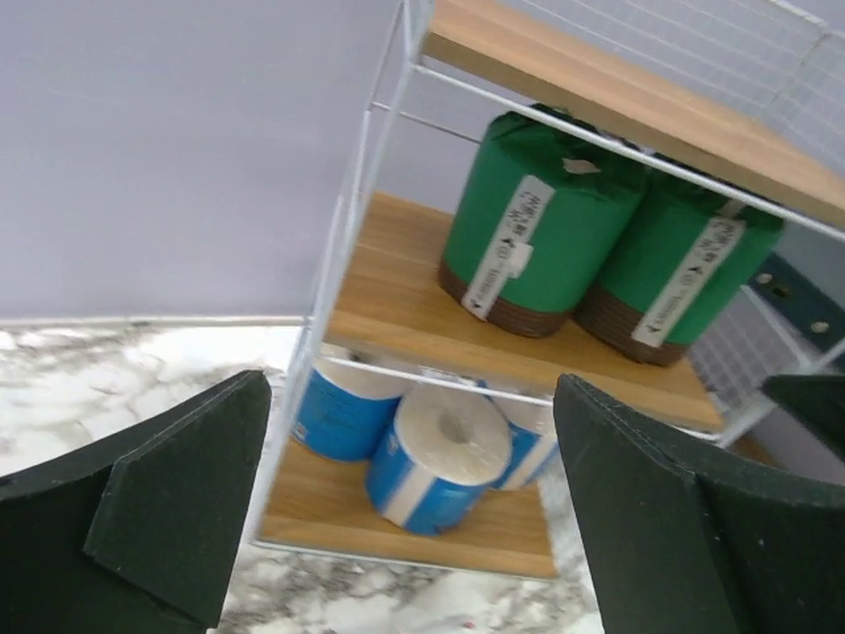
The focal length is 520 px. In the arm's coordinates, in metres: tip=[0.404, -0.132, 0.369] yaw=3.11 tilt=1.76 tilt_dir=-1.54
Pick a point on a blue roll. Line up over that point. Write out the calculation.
Blue roll: pixel (444, 449)
Going straight down, the gripper lands: below the picture
Gap right in the picture ≈ 0.102 m
Gap up in the picture ≈ 0.173 m
Picture right, in the arm's axes = (cos(yaw), sin(yaw)) = (cos(3.11), sin(3.11)) = (-1.000, 0.032)
Picture up, in the arm's axes = (-sin(yaw), cos(yaw)) = (-0.032, -1.000)
Move = gap right × picture right + gap up × picture up = 0.102 × (-1.000, 0.032) + 0.173 × (-0.032, -1.000) = (-0.108, -0.170) m
Target = tip + move = (0.404, -0.132) + (-0.108, -0.170) = (0.296, -0.302) m
Length of the move = √((-0.108)² + (-0.170)²) = 0.201 m
Lined up to begin with (within 0.02 m)? 0.201 ≥ 0.02, so no
